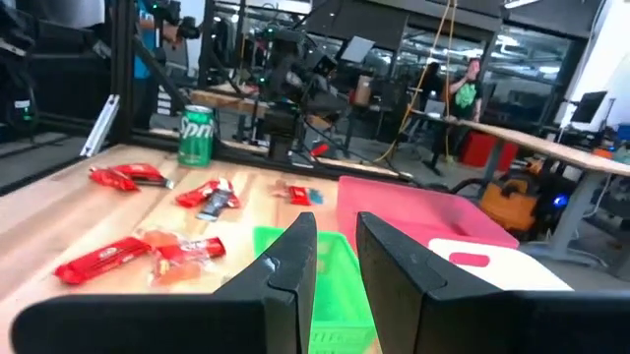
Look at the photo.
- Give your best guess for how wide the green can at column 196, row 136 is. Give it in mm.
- 60 mm
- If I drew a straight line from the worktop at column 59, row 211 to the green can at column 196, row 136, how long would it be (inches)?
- 10.7 in
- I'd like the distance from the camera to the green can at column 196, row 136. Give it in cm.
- 63.9 cm
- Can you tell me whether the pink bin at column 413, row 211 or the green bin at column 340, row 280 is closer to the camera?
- the green bin
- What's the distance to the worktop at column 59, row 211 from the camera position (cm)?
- 42.2 cm
